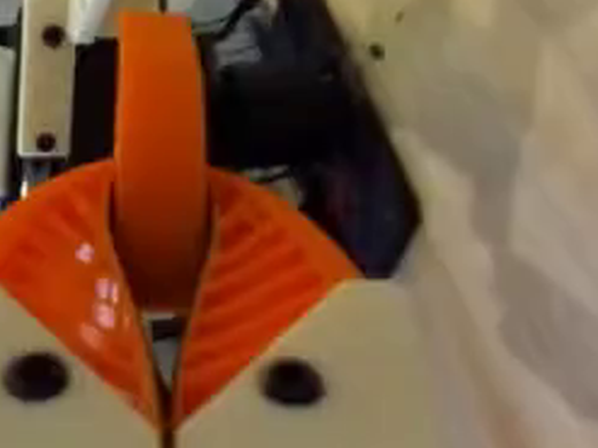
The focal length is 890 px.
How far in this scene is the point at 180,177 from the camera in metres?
0.177

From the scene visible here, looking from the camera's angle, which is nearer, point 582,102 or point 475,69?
point 582,102

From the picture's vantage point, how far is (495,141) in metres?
0.386

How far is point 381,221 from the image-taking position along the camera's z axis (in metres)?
0.478

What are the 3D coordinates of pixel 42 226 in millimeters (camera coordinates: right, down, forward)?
(-49, 1, 167)

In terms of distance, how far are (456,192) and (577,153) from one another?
0.287 feet

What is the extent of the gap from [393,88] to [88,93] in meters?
0.204

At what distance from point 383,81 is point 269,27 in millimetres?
165

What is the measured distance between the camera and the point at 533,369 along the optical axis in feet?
1.264

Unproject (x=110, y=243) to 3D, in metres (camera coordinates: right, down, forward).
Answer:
(-0.036, 0.004, 0.169)

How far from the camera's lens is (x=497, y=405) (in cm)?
41.6

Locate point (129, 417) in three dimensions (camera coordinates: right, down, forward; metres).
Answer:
(-0.025, 0.028, 0.130)

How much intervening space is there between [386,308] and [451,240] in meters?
0.278

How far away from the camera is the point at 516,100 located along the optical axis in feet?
1.212

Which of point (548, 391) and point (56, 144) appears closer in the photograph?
point (56, 144)

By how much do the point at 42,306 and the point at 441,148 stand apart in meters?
0.301

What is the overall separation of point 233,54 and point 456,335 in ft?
1.032

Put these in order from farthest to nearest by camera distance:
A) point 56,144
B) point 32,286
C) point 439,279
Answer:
point 439,279, point 56,144, point 32,286

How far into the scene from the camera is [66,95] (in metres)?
0.301

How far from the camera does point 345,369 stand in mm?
146

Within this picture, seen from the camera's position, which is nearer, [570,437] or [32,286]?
[32,286]

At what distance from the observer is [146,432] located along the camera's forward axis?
12.8 cm

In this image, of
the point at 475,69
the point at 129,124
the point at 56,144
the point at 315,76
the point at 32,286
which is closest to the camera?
the point at 32,286
